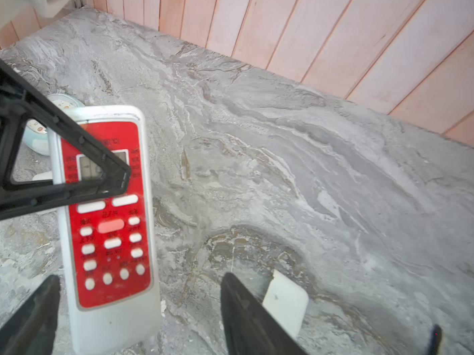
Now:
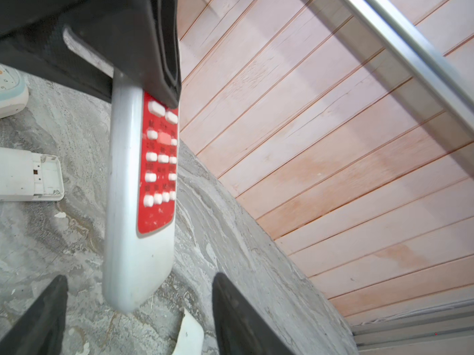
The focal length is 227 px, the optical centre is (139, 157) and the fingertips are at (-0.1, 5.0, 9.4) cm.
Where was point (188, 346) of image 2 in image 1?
[281, 310]
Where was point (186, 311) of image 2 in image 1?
[278, 273]
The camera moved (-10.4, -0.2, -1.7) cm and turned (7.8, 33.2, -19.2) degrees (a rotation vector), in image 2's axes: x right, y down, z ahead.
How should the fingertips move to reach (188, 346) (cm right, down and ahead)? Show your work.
In image 1: (281, 310)
Lens distortion: small
Corrected for the turn = (281, 310) rotated by (-7.8, -33.2, 19.2) degrees = (82, 356)
Disparity in x = 82 − 188 = -106 px
Pixels from centre = 82 − 139 = -57 px
Depth = (focal length × move right − pixels from centre × move ahead) / disparity = (227 × (-10.4) − (-57) × (-1.7)) / (-106) = (-2360.8 − 96.9) / (-106) = -2457.7 / (-106) = 23.2 cm
Right of the camera ≈ 5.1 cm
Down from the camera ≈ 18.3 cm
Offset = (right, down, depth) − fingertips = (5.1, 18.3, 23.2) − (-0.1, 5.0, 9.4) = (5.2, 13.3, 13.8) cm
Would closing now pinch that exact spot? no
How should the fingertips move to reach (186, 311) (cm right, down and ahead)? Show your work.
In image 1: (278, 273)
Lens distortion: small
Corrected for the turn = (278, 273) rotated by (-7.8, -33.2, 19.2) degrees = (92, 316)
Disparity in x = 92 − 186 = -94 px
Pixels from centre = 92 − 139 = -47 px
Depth = (focal length × move right − pixels from centre × move ahead) / disparity = (227 × (-10.4) − (-47) × (-1.7)) / (-94) = (-2360.8 − 79.9) / (-94) = -2440.7 / (-94) = 26.0 cm
Right of the camera ≈ 5.5 cm
Down from the camera ≈ 16.7 cm
Offset = (right, down, depth) − fingertips = (5.5, 16.7, 26.0) − (-0.1, 5.0, 9.4) = (5.6, 11.7, 16.6) cm
Would closing now pinch that exact spot? no
